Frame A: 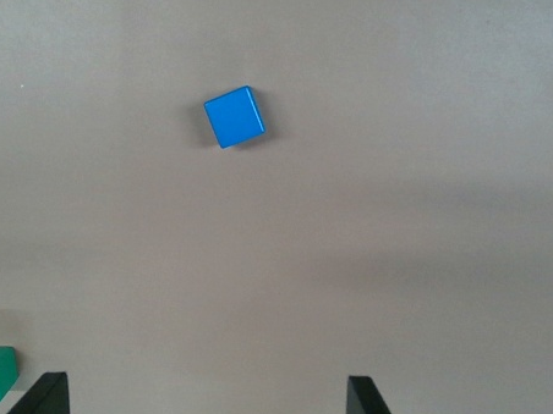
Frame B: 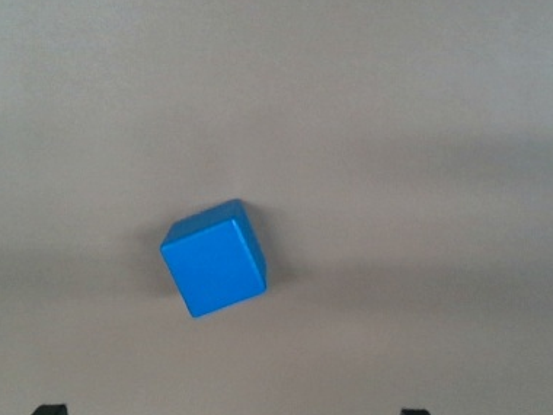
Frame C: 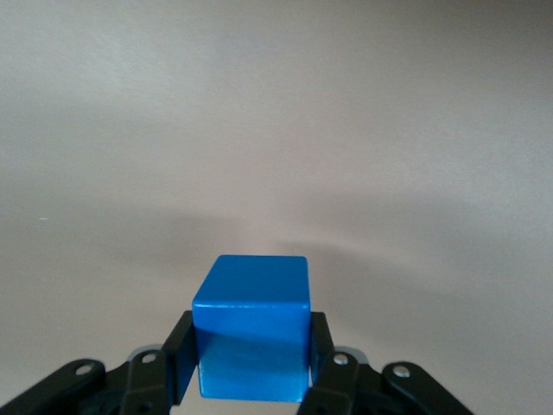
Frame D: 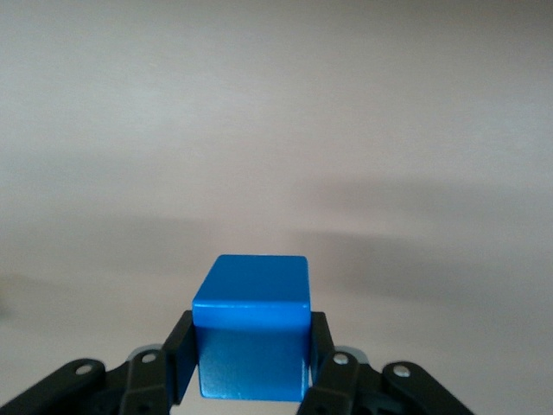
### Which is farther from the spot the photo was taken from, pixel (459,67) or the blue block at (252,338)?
Pixel (459,67).

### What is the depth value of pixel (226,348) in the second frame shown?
Approximately 15.5 inches.

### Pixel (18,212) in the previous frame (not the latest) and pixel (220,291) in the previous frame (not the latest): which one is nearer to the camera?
Pixel (220,291) in the previous frame (not the latest).

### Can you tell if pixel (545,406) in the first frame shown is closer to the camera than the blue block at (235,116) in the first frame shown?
No.

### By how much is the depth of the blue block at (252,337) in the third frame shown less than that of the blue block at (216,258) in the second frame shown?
7.5 inches.

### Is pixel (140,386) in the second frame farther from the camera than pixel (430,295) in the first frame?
No.

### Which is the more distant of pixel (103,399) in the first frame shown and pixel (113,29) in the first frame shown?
Pixel (103,399) in the first frame shown.

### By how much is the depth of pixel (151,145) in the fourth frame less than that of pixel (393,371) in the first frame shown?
11.1 inches.

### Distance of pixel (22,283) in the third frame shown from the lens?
Approximately 11.8 inches.

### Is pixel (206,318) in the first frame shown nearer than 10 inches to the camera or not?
No.

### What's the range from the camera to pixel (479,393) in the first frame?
Approximately 24.9 inches.

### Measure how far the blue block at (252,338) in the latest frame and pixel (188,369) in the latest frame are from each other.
Approximately 1.1 inches.

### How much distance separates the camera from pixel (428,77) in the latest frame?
Approximately 11.8 inches.

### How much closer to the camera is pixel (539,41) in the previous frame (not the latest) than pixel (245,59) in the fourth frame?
2.7 inches.

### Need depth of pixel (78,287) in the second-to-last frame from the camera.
Approximately 11.7 inches.

